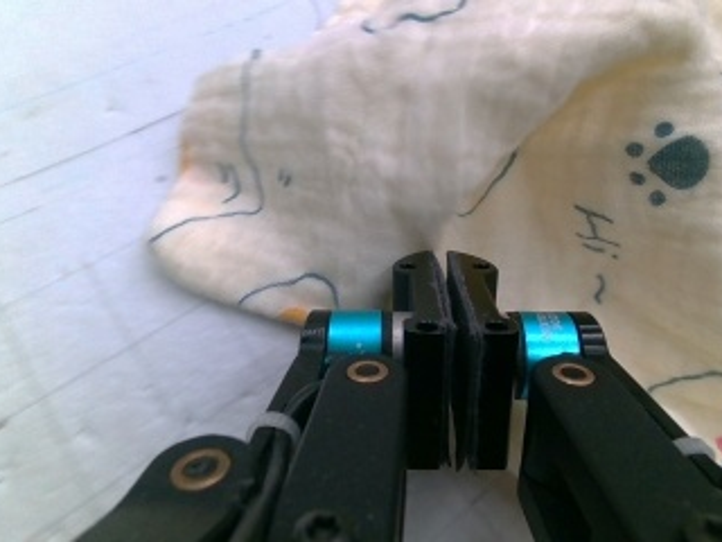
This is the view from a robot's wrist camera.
The depth of the spot at (57, 376) is 10.8 centimeters.
The range from the camera to the spot at (610, 32) is 9.4 centimeters.
The spot at (283, 170) sits 10.7 centimeters from the camera.
